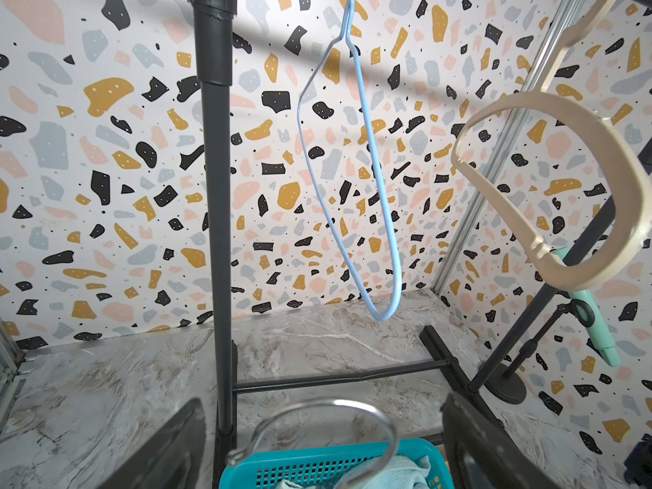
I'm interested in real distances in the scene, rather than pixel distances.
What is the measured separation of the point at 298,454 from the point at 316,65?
2.078 ft

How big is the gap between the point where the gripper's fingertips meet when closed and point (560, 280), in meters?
0.212

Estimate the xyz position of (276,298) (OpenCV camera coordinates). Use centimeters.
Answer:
(-14.4, 14.9, 78.2)

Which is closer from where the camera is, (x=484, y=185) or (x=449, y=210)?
(x=484, y=185)

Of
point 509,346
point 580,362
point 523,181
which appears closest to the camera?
point 509,346

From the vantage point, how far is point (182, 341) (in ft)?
2.098

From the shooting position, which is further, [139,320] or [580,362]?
[580,362]

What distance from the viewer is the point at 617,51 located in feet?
2.071

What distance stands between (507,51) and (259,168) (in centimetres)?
65.9

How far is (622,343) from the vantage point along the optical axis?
62.4 centimetres

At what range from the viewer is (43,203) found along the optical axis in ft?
1.489

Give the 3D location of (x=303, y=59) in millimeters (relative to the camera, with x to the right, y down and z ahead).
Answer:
(-42, -322, 522)

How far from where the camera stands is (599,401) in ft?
2.162

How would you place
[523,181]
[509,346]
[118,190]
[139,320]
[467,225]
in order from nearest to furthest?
[118,190], [509,346], [139,320], [523,181], [467,225]

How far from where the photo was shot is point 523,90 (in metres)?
0.757

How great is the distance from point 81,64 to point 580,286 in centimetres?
63.1

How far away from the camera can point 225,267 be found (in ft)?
0.988

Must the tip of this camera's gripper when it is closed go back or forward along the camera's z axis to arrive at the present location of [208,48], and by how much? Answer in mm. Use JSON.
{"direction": "forward", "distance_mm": 106}

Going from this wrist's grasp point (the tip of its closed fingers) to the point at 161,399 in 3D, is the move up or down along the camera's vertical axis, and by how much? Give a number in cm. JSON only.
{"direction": "down", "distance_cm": 23.4}

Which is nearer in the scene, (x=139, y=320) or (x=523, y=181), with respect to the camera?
(x=139, y=320)

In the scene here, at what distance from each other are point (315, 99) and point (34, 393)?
754mm

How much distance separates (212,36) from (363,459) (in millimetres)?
544

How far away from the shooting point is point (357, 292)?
0.914m

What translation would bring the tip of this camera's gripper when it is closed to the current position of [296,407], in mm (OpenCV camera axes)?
(-61, 263, 462)

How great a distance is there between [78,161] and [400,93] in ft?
2.079

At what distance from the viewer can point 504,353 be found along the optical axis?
570 mm

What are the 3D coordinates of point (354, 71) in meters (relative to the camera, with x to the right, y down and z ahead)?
(0.057, -0.328, 0.569)
